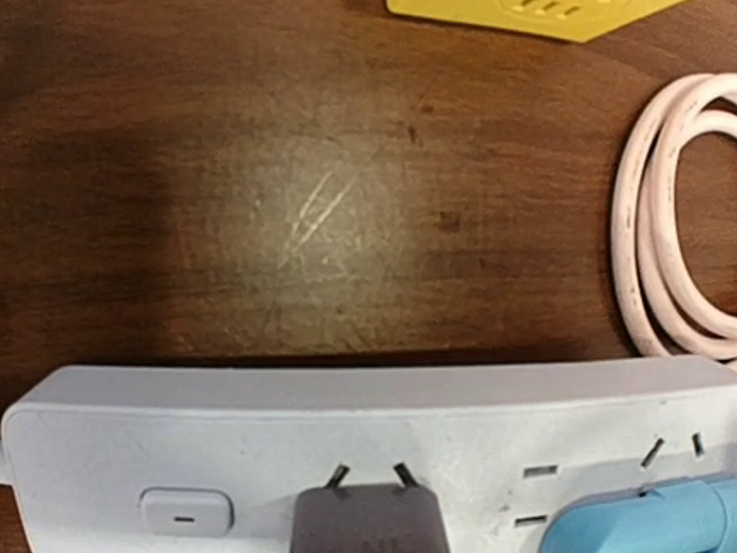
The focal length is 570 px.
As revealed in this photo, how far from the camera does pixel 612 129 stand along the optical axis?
15.7 centimetres

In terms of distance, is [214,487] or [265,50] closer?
[214,487]

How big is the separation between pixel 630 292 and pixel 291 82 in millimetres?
111

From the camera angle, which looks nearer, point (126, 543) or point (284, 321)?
point (126, 543)

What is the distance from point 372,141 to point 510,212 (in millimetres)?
42

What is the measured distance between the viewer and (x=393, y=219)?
0.465 ft

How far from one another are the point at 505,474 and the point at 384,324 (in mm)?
51

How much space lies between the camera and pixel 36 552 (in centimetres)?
9.9

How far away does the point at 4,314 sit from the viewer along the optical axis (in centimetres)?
11.8

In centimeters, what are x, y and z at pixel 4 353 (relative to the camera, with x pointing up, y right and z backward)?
(-1.8, -8.8, -11.9)

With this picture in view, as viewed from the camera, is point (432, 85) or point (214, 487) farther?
point (432, 85)

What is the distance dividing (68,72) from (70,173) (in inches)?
0.98

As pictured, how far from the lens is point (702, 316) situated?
0.513ft

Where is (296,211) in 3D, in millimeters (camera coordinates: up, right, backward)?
(16, -17, -135)

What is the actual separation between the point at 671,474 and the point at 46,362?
0.149 m

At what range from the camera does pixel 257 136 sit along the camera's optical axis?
0.430 feet

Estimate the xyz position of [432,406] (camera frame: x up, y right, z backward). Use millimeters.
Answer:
(-24, 12, -104)

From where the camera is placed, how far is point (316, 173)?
0.445 ft

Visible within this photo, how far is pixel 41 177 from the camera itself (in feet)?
0.387

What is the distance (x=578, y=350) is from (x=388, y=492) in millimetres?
85

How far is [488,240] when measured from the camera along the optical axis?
14.9 cm
